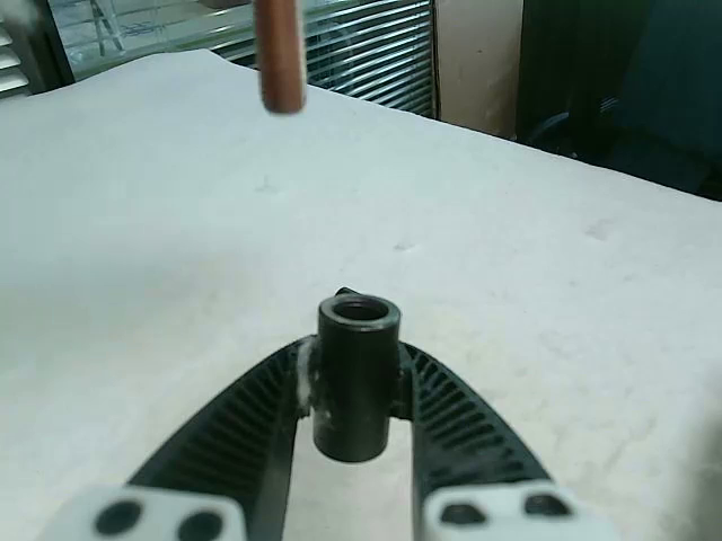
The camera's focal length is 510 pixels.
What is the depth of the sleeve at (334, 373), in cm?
12.8
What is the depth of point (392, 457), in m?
0.227
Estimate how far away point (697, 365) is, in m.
0.274
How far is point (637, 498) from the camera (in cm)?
21.5
